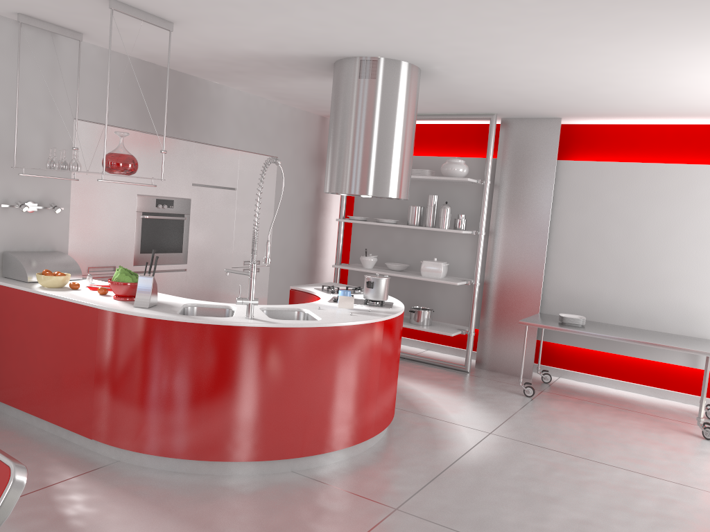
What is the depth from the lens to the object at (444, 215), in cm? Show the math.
Edges: (446, 201), (444, 229)
Actual size across the view ≈ 27.8 cm
Apparent size = √((446 − 444)² + (229 − 201)²) = 28 px
Focal length ≈ 610 px
Distance from the camera = focal length × actual size ÷ apparent size = 610 × 27.8 ÷ 28 = 605.6 cm
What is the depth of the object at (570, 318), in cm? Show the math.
Edges: (558, 317), (585, 320)
Actual size across the view ≈ 24.5 cm
Apparent size = √((585 − 558)² + (320 − 317)²) = 27 px
Distance from the camera = focal length × actual size ÷ apparent size = 610 × 24.5 ÷ 27 = 553.5 cm
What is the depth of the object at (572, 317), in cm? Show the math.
Edges: (559, 316), (585, 317)
Actual size across the view ≈ 23.8 cm
Apparent size = √((585 − 559)² + (317 − 316)²) = 26 px
Distance from the camera = focal length × actual size ÷ apparent size = 610 × 23.8 ÷ 26 = 558.4 cm
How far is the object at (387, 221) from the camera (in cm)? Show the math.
Edges: (375, 221), (398, 221)
Actual size across the view ≈ 24.6 cm
Apparent size = 398 − 375 = 23 px
Distance from the camera = focal length × actual size ÷ apparent size = 610 × 24.6 ÷ 23 = 652.4 cm
